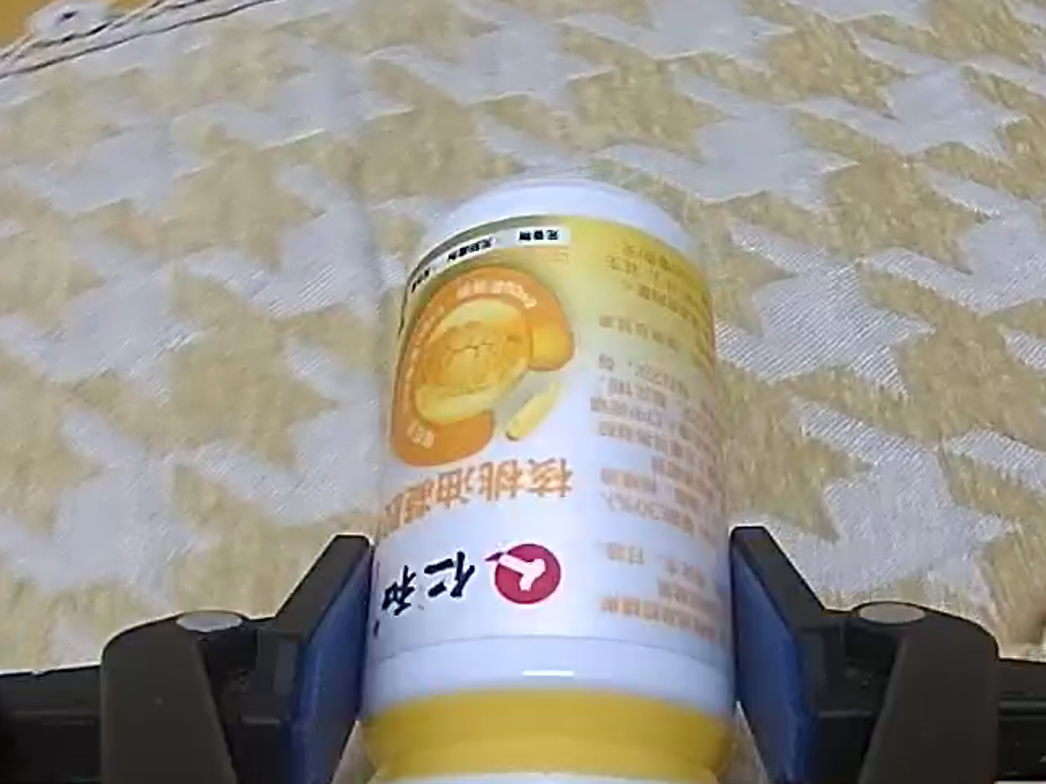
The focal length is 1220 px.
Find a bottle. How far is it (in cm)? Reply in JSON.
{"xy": [546, 673], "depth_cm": 11.7}
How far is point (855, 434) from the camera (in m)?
0.21
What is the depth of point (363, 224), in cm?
24.2
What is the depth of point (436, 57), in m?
0.27
